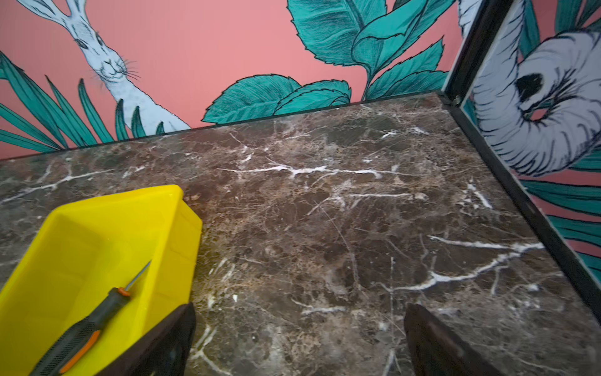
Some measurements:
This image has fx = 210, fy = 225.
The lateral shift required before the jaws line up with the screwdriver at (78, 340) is 23.2 cm to the left.
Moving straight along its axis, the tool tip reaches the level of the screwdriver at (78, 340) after 7.6 cm.
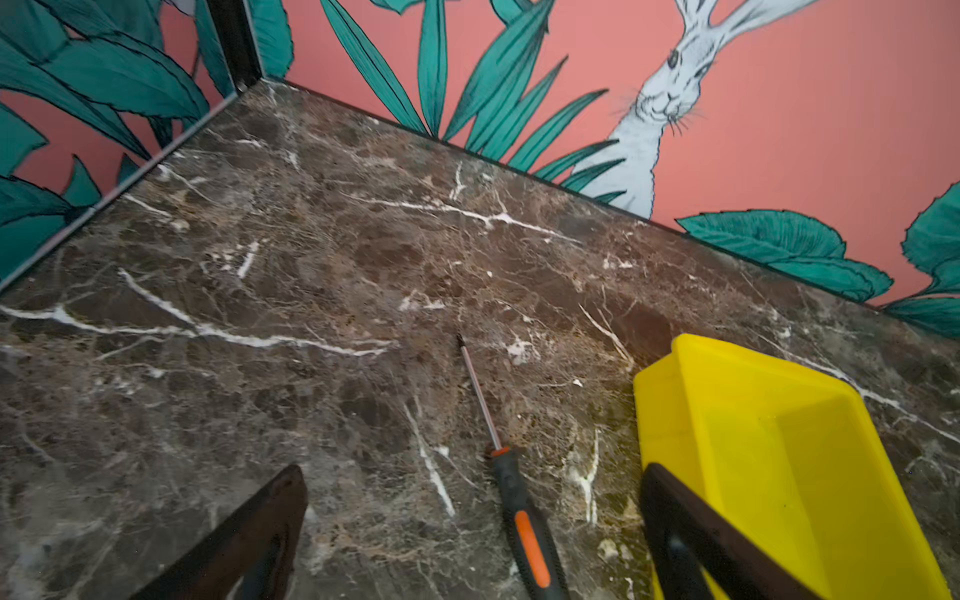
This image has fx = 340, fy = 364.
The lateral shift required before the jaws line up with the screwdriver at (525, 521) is 3.8 cm to the right.
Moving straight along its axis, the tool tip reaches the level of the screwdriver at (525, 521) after 7.9 cm.
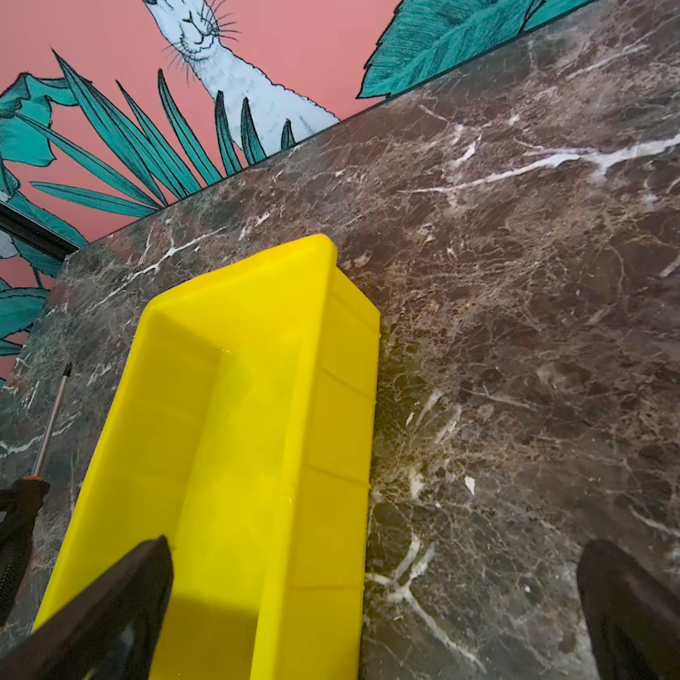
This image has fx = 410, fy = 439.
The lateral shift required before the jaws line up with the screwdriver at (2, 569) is 24.8 cm to the left.
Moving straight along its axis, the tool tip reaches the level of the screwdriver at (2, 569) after 11.9 cm.
